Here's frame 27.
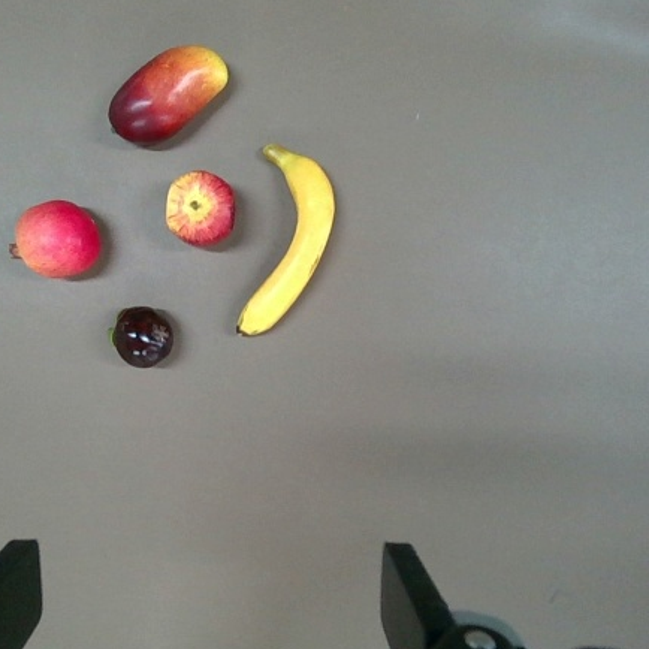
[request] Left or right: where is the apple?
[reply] left
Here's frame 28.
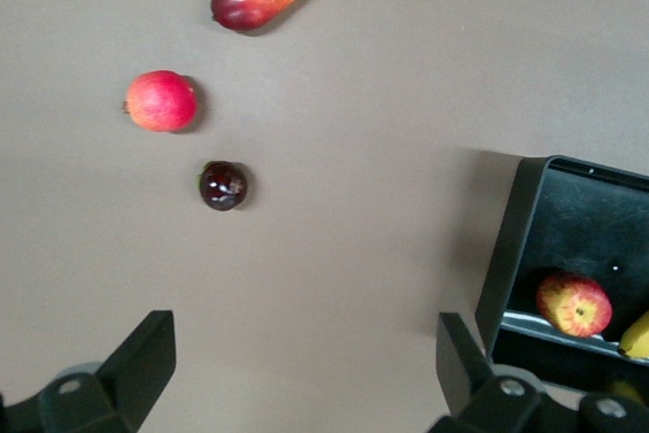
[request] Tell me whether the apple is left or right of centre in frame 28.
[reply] right
